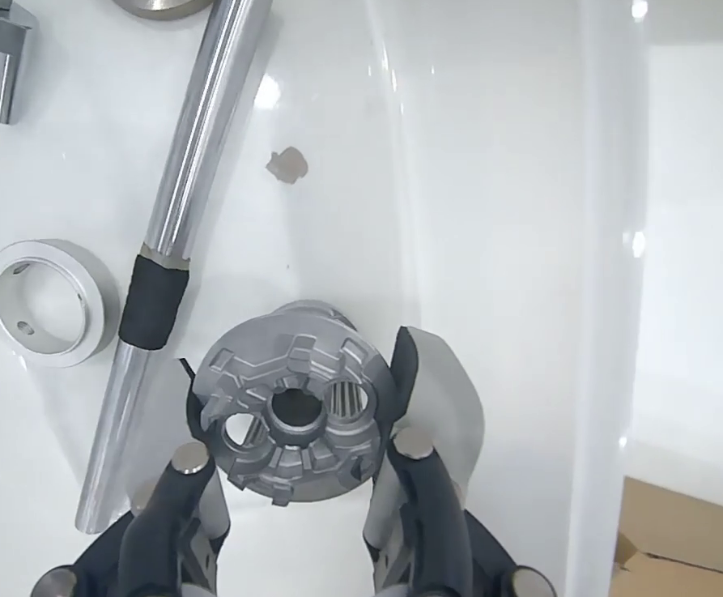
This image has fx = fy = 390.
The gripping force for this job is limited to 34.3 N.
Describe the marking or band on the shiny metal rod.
The rod has a black band wrapped around part of it.
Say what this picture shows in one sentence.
A gripper's fingers are on either side of a round grey metal part, with other metal pieces nearby on a white surface.
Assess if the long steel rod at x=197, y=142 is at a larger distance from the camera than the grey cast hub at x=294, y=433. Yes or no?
yes
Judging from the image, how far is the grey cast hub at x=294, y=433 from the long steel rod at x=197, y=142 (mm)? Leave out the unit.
104
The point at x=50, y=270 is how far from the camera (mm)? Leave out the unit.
141
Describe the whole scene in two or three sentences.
A two-fingered gripper is positioned around a round grey metal part with several openings, above a glossy white surface. To the left are a shiny metal rod with a black band and a pale metal ring. Some brown cardboard is visible at the lower right.
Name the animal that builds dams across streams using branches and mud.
The beaver
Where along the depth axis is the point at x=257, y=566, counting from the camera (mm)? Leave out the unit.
175
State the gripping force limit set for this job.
34.3 N
